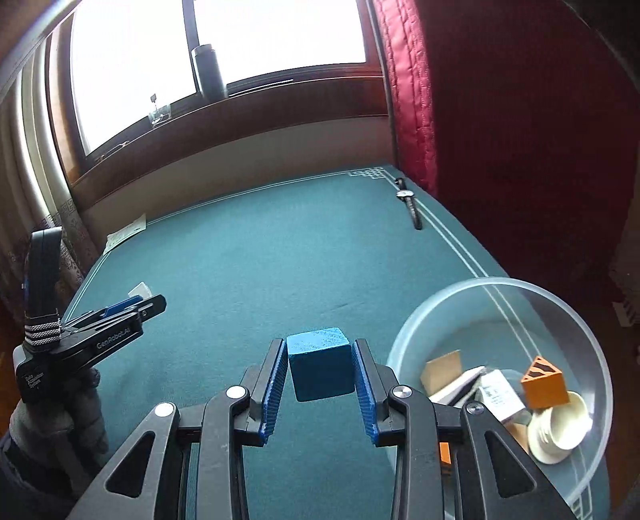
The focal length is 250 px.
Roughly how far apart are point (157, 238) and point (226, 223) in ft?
0.584

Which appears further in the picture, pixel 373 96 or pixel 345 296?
pixel 373 96

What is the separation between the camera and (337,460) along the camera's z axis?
0.141m

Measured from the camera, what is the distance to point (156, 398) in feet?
0.610

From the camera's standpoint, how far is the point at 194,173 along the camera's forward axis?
53.6 centimetres

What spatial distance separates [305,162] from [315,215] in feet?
0.838

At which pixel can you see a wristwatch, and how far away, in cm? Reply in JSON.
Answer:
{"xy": [410, 202], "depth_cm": 35.2}

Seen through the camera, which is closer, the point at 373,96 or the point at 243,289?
the point at 243,289

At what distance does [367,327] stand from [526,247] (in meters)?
0.565

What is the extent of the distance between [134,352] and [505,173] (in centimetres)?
67.6

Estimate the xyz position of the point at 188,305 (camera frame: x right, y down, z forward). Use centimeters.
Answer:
(-16.8, 3.0, 27.7)

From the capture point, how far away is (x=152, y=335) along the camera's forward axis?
24.8cm

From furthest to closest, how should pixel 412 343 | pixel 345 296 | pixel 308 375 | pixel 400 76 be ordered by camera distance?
1. pixel 400 76
2. pixel 345 296
3. pixel 412 343
4. pixel 308 375

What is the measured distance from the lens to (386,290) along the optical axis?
0.831 feet

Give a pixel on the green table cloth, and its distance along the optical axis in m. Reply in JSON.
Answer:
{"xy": [260, 260], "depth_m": 0.322}

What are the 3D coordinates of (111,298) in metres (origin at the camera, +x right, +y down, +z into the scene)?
(-0.369, 0.029, 0.314)

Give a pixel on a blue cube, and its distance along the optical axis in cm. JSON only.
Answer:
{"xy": [320, 362], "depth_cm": 10.6}

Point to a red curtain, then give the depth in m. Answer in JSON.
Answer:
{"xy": [412, 100], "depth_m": 0.342}

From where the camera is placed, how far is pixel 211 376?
0.667 ft

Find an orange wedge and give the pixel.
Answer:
[544, 384]

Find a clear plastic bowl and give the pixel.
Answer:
(500, 282)

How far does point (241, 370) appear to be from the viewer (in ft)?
0.677

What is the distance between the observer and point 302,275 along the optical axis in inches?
11.39
